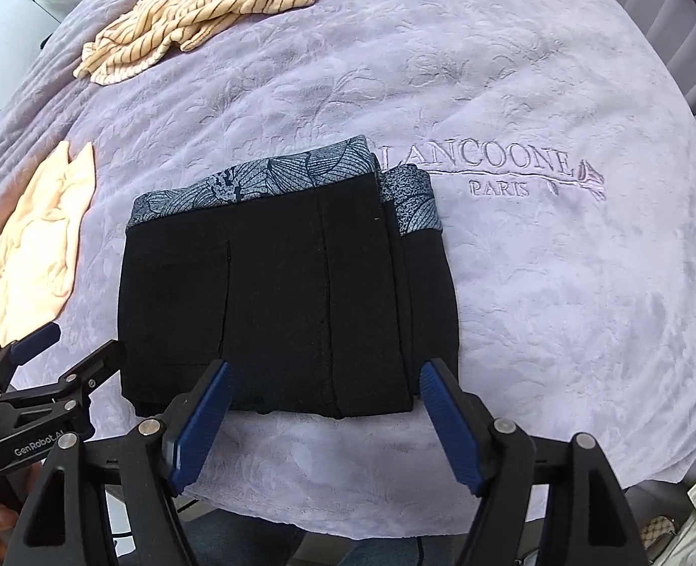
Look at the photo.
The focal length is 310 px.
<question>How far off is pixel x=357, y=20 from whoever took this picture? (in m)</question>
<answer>0.248 m.</answer>
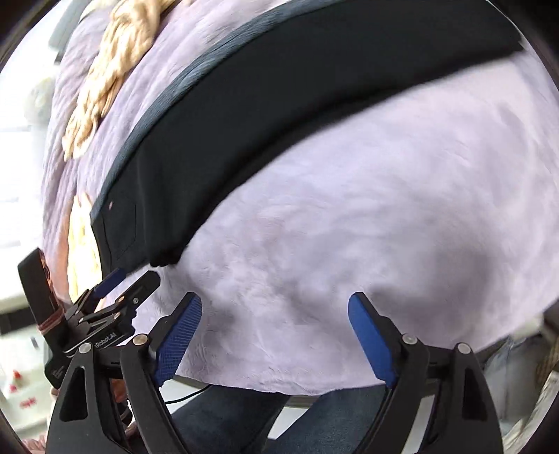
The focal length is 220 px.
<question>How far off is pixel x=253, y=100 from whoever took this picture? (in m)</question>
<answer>0.145 m.</answer>
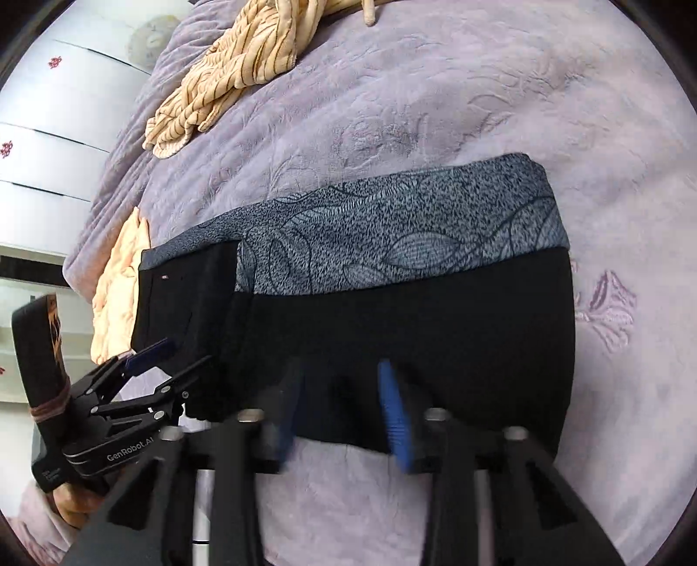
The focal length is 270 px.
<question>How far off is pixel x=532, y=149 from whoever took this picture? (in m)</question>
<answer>0.131 m.</answer>
